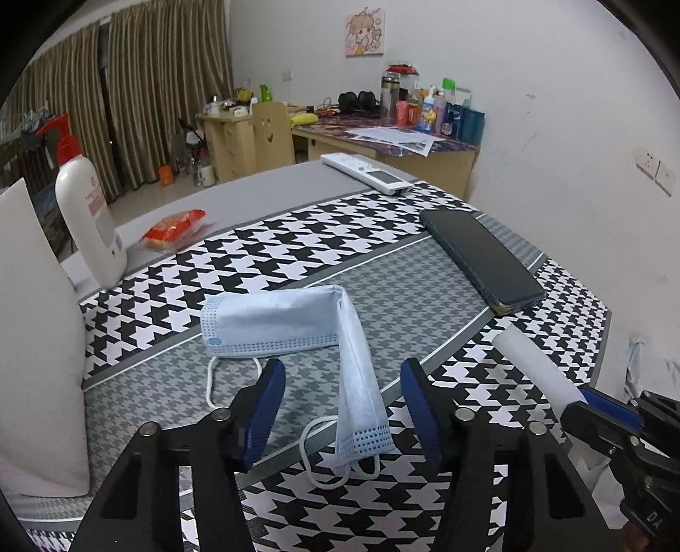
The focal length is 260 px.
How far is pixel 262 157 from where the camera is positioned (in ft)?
3.478

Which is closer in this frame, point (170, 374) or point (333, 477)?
point (333, 477)

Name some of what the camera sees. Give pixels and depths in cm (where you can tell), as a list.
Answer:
- red snack packet (176, 229): 23.5 cm
- white remote (366, 172): 36.3 cm
- blue face mask (298, 328): 15.4 cm
- dark phone (483, 262): 22.6 cm
- white pump bottle (92, 216)

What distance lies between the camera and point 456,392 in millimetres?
150

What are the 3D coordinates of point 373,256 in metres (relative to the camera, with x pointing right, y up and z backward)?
(0.029, 0.037, -0.244)

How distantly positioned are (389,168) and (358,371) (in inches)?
16.70

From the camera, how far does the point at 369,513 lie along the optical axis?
0.100m

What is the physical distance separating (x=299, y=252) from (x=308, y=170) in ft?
0.787

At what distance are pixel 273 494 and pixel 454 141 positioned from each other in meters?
1.012

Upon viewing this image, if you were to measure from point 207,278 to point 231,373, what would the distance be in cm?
10.5

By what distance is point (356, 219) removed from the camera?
29.3 cm

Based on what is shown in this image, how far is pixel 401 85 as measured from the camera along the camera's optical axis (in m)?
0.823

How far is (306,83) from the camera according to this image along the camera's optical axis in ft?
4.559

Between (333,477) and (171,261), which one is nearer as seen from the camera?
(333,477)

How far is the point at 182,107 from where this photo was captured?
220.0 centimetres

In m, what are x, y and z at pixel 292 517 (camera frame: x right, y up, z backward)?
(-0.026, -0.113, -0.096)

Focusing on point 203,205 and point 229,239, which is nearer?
point 229,239

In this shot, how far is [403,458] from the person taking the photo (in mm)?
122
